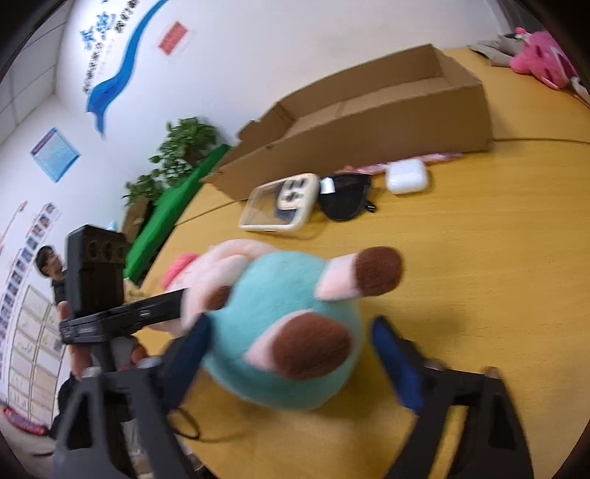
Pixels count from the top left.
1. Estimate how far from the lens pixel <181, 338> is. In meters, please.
Looks like 0.084 m.
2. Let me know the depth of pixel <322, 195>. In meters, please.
The camera is 0.244 m from pixel <322, 195>.
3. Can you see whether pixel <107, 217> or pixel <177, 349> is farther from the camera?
Pixel <107, 217>.
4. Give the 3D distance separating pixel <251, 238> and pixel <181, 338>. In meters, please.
I'd say 0.245 m.
